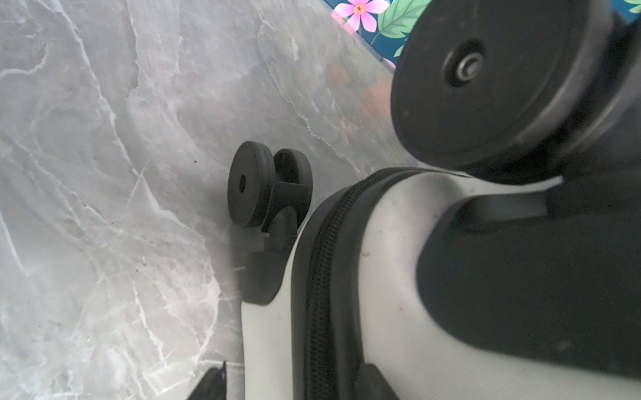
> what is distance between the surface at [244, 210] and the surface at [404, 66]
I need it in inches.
4.9 inches
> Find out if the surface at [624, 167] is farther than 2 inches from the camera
yes
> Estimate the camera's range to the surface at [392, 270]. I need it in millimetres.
110 millimetres
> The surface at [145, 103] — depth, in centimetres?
20.9 centimetres
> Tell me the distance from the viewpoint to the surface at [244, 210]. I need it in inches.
7.5 inches
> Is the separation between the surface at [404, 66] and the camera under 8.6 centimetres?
no
